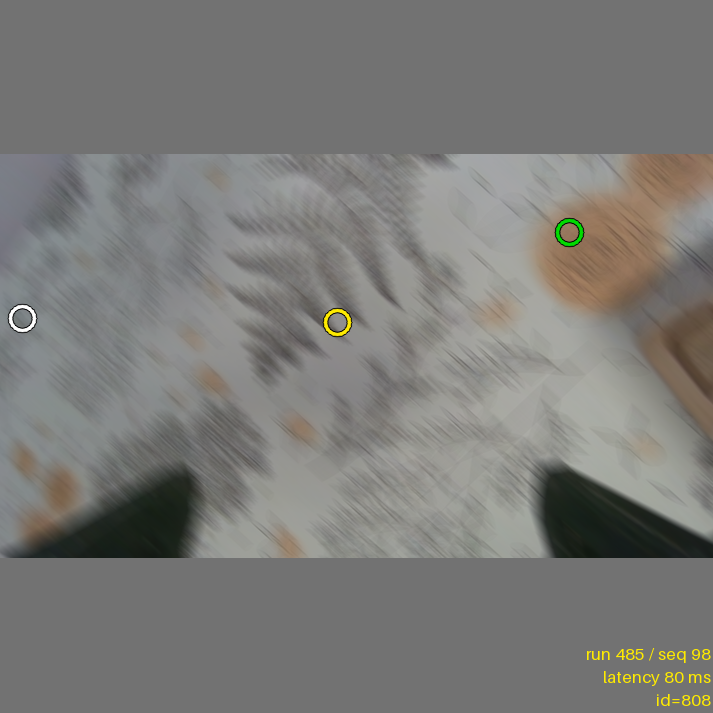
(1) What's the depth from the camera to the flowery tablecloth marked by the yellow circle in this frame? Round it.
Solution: 18 centimetres.
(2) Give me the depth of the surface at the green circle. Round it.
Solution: 15 centimetres.
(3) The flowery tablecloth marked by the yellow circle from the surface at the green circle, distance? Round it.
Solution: 11 centimetres.
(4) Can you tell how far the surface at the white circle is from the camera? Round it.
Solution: 24 centimetres.
